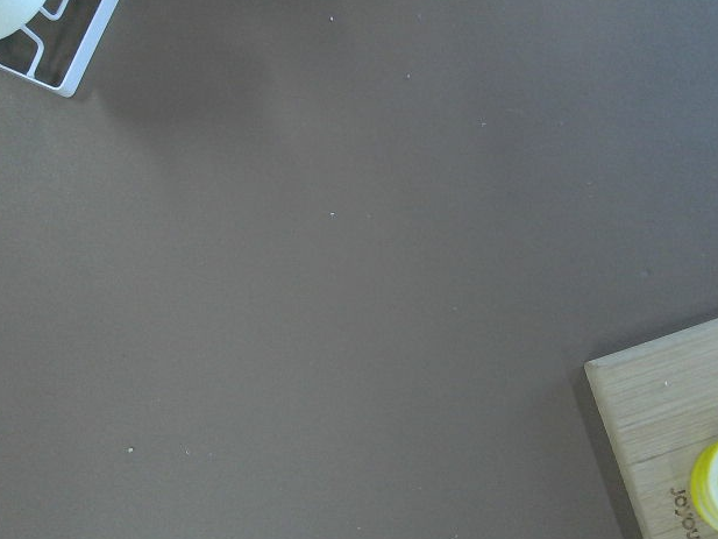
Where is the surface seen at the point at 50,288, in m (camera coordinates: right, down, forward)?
(-0.206, 0.012, 0.361)

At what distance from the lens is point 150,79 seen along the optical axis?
368 mm

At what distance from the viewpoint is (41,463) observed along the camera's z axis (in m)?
0.354

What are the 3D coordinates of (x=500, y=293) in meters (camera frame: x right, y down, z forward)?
(0.093, 0.016, 0.354)

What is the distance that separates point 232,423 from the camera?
13.89 inches

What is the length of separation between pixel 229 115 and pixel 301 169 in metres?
0.061

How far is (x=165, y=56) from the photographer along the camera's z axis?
1.208ft

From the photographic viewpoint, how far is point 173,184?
14.29 inches

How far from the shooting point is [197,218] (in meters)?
0.361

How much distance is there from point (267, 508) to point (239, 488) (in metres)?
0.022

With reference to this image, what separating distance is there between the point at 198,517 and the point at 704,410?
324mm

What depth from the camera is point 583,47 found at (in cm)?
36.2

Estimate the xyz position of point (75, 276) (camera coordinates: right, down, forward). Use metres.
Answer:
(-0.190, 0.005, 0.361)

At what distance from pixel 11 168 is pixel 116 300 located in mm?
118

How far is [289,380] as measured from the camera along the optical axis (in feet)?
1.160

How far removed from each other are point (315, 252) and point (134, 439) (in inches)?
6.72

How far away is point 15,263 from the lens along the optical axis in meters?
0.362

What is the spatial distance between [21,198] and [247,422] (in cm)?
21.5
